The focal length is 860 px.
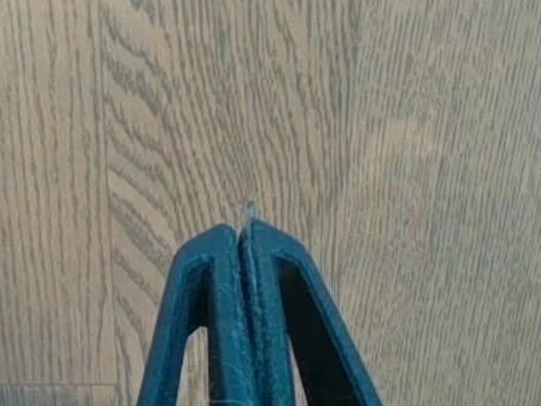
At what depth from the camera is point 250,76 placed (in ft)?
1.437

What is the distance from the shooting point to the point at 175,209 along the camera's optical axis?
0.458 m

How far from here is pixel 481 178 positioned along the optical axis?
0.462m

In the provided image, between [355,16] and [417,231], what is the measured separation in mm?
116

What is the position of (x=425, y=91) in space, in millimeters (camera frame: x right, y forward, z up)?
(74, 446, 53)

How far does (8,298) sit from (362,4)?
24.3cm

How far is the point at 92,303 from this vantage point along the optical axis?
1.547 ft

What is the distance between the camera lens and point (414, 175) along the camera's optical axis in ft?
1.506

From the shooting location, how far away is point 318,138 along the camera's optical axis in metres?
0.450

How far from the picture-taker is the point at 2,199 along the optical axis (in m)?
0.450

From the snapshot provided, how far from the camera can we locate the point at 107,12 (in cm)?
42.4

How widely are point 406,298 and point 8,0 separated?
0.259m

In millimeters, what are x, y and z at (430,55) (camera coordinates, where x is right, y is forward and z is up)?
(75, 440, 70)

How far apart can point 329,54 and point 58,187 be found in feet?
0.507

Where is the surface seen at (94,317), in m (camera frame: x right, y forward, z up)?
(-0.101, 0.475, -0.065)

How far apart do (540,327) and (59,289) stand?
0.267m

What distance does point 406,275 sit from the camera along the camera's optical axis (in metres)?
0.476
